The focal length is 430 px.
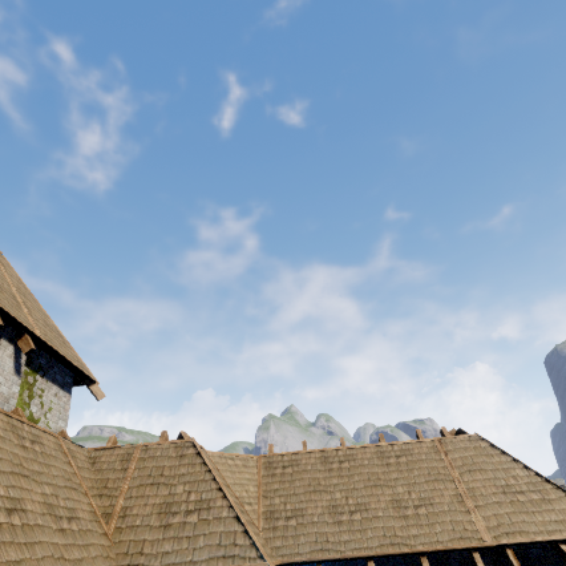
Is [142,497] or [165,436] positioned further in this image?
[165,436]

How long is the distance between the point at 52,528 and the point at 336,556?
6.95 meters

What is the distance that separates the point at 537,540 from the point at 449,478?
8.32ft

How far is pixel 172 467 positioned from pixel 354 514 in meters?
5.27

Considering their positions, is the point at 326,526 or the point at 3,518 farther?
the point at 326,526

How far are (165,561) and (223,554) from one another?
3.96 ft

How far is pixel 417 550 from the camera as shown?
33.4 feet

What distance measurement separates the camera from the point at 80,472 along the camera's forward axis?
9.62 meters

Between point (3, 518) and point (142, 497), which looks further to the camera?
point (142, 497)

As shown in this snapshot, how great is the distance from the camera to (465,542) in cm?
1033

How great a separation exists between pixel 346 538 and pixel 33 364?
32.9 feet

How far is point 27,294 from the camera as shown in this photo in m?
13.8

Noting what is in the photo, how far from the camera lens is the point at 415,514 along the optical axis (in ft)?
36.7

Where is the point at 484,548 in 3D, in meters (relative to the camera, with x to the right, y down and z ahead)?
(5.08, 6.75, 10.18)

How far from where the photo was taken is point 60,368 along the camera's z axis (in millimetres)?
13208

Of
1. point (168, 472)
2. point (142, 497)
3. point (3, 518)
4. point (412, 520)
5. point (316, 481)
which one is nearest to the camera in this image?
point (3, 518)

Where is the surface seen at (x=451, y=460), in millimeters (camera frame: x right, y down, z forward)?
(5198, 5579, 12791)

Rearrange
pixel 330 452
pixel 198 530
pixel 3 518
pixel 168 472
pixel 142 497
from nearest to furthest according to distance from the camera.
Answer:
pixel 3 518
pixel 198 530
pixel 142 497
pixel 168 472
pixel 330 452

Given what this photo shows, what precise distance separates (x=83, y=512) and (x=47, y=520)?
5.42ft

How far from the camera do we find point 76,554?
6876 mm

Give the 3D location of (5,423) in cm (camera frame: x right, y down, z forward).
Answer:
(-553, 283, 799)

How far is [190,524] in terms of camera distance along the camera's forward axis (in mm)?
8791

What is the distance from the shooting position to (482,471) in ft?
40.6
